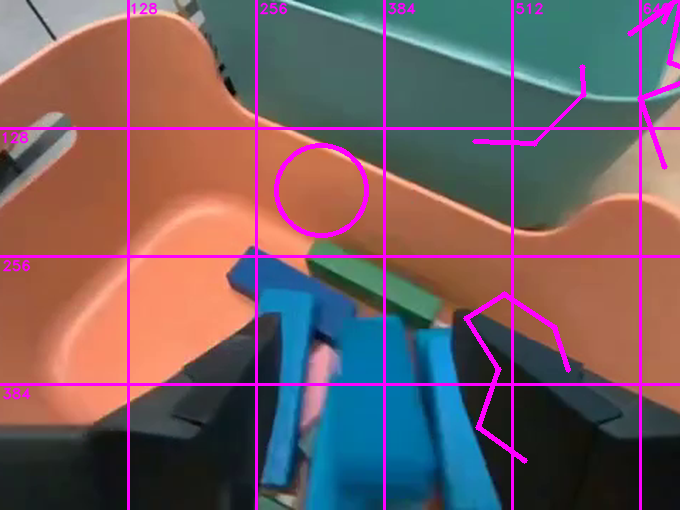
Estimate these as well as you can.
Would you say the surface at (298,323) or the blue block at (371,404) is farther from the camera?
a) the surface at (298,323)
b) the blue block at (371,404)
a
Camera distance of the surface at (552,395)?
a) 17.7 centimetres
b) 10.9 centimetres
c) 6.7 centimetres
c
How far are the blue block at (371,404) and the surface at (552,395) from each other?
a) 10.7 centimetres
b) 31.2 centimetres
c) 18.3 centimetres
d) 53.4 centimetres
a
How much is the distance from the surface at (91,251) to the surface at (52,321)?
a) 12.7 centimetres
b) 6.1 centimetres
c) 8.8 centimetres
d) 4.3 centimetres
d
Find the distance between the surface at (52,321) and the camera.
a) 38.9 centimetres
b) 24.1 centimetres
b
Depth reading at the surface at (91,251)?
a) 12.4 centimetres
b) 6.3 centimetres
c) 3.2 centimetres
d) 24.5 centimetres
d
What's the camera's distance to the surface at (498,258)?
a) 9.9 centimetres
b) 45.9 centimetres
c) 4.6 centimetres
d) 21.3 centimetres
d
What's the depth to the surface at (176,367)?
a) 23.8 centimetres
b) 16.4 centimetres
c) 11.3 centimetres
a
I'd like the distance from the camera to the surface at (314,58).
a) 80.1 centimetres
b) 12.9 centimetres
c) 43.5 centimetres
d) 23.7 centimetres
d
